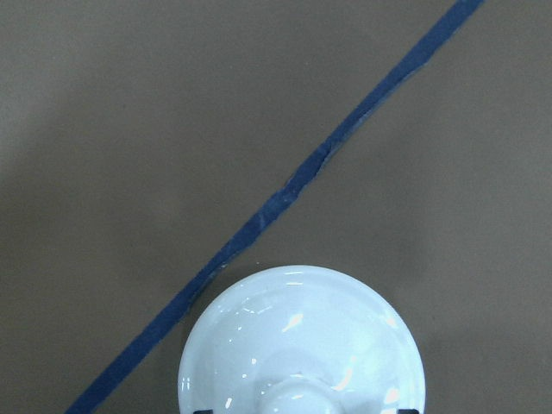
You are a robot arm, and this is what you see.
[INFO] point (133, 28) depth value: 19.0 centimetres.
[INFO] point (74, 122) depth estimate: 18.9 centimetres.
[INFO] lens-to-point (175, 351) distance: 18.7 centimetres.
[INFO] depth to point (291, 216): 18.5 centimetres.
